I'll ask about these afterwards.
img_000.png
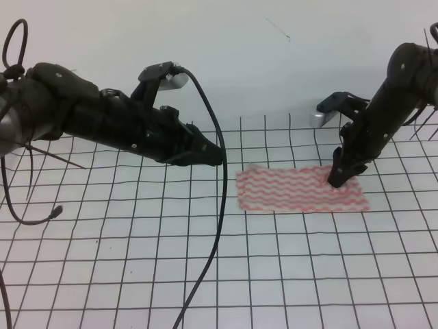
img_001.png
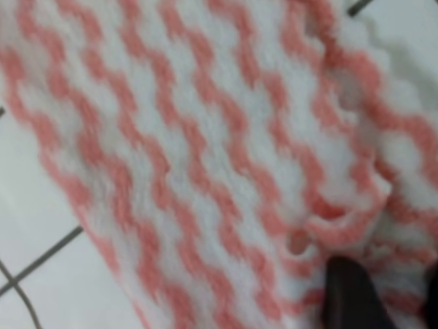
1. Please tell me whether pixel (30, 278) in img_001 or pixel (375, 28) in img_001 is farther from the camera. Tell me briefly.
That would be pixel (30, 278) in img_001.
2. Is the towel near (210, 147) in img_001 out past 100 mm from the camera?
yes
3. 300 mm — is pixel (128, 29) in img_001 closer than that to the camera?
yes
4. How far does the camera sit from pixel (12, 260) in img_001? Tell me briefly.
About 148 mm from the camera.
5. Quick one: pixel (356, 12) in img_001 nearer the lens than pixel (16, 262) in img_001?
yes
